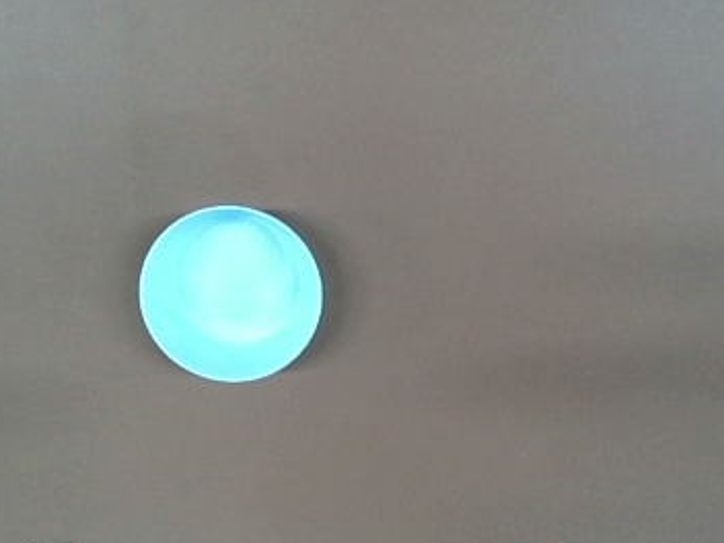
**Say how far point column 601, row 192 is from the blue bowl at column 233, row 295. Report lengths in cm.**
About 26.9 cm.

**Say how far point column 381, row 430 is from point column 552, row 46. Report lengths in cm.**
About 30.0 cm.

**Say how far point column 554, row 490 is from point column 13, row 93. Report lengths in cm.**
About 48.5 cm.

